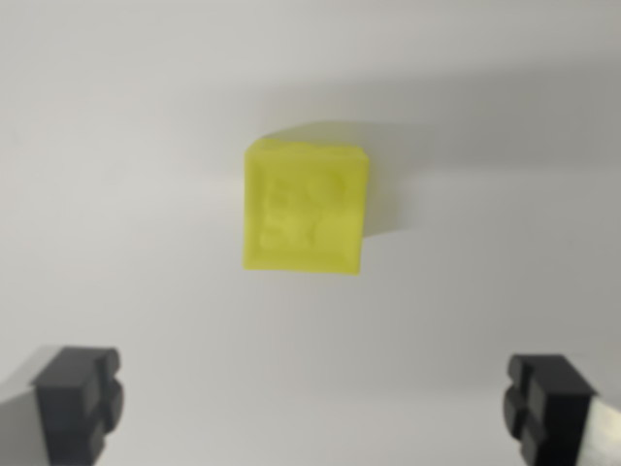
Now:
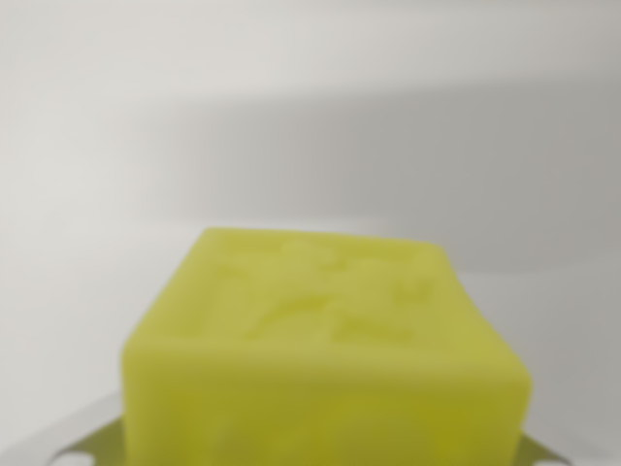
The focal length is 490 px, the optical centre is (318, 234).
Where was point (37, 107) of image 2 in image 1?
[99, 89]
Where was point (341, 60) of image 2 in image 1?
[319, 54]
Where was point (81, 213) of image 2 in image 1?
[129, 168]
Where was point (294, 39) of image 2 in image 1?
[285, 39]
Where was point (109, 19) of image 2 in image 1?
[153, 26]
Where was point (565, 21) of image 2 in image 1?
[477, 25]
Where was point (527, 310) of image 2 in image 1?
[463, 242]
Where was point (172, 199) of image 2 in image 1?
[196, 158]
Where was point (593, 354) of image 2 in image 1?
[515, 278]
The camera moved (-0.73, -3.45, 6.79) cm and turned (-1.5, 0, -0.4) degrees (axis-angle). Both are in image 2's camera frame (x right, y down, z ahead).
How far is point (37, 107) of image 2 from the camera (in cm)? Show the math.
Same point in image 1: (99, 89)
Lens distortion: small
With the camera's turn undone = (99, 89) rotated by (1.5, 0, 0.4) degrees = (98, 73)
Shift in x = 98 - 37 = 61 px
Pixels from centre = 98 - 318 = -220 px
Depth = (focal length * move right - pixels from centre * move ahead) / shift = (490 * (-0.73) - (-220) * 6.79) / 61 = (-357.7 - (-1493.8)) / 61 = 1136.1 / 61 = 18.6 cm
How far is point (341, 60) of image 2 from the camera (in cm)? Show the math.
Same point in image 1: (319, 54)
Lens distortion: small
With the camera's turn undone = (319, 54) rotated by (1.5, 0, 0.4) degrees = (320, 39)
Shift in x = 320 - 341 = -21 px
Pixels from centre = 320 - 318 = 2 px
Depth = (focal length * move right - pixels from centre * move ahead) / shift = (490 * (-0.73) - 2 * 6.79) / (-21) = (-357.7 - 13.58) / (-21) = -371.28 / (-21) = 17.7 cm
